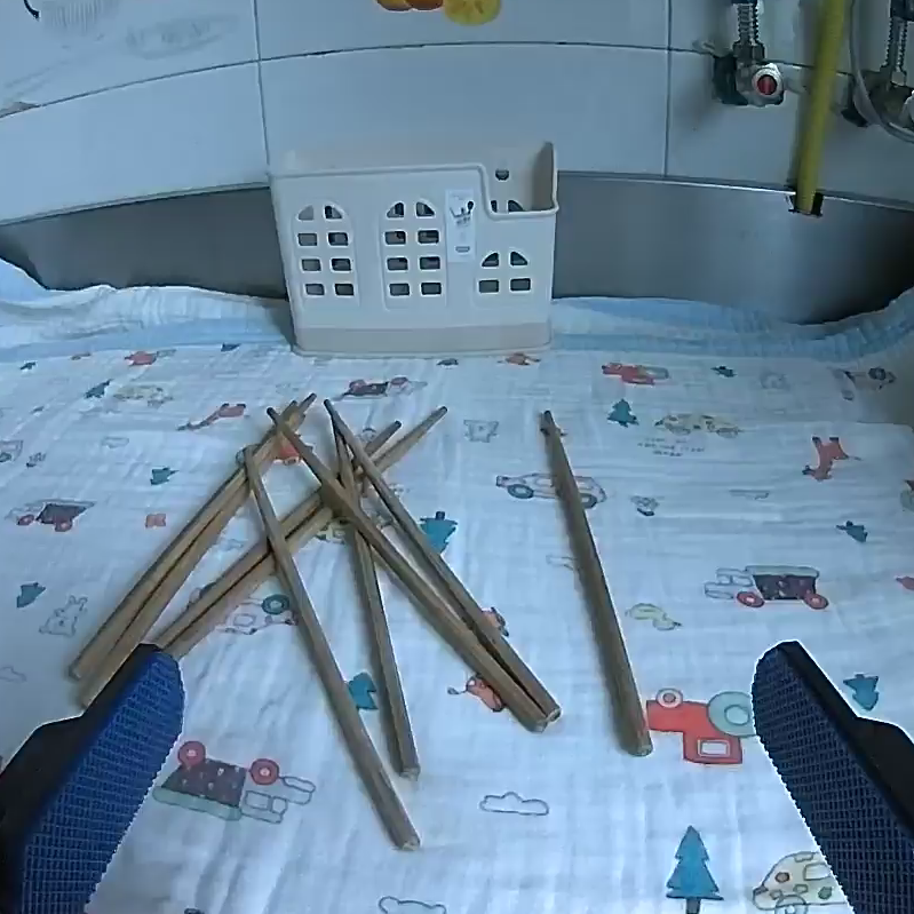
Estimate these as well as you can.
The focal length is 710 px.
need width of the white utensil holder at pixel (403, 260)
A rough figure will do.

19 centimeters

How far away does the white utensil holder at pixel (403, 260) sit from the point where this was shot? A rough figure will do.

46 centimeters

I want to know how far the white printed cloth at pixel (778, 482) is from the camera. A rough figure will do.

36 centimeters

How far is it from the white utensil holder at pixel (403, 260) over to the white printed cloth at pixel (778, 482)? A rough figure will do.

28 centimeters

